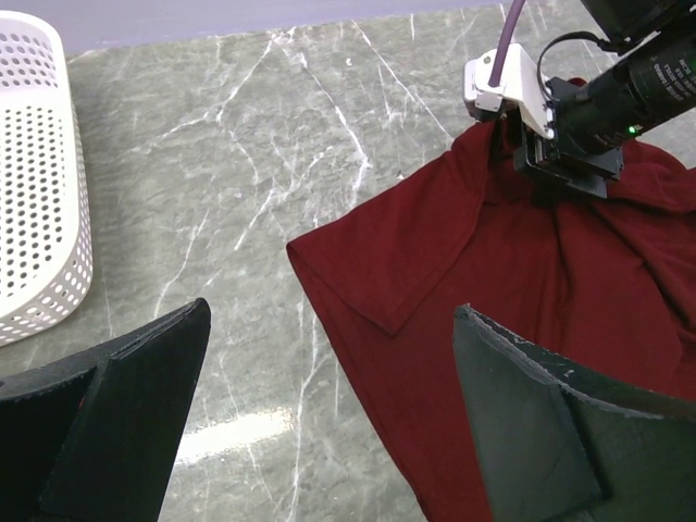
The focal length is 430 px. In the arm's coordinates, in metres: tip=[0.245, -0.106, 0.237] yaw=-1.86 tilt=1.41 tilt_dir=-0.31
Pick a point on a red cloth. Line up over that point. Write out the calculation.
Red cloth: pixel (591, 280)
Where the gripper would land: (315, 424)
Error right in the image ≈ 0.248 m
Error up in the image ≈ 0.126 m
Image right, in the arm's axes = (cos(yaw), sin(yaw)) = (cos(-1.86), sin(-1.86)) = (-0.285, -0.958)
Image up, in the arm's axes = (-sin(yaw), cos(yaw)) = (0.958, -0.285)
Move = error right × image right + error up × image up = 0.248 × (-0.285, -0.958) + 0.126 × (0.958, -0.285) = (0.050, -0.273) m
Goal = tip + move = (0.245, -0.106) + (0.050, -0.273) = (0.295, -0.379) m
Length of the move = √(0.050² + (-0.273)²) = 0.278 m
Lined up before moving (within 0.02 m)? 0.278 ≥ 0.02, so no
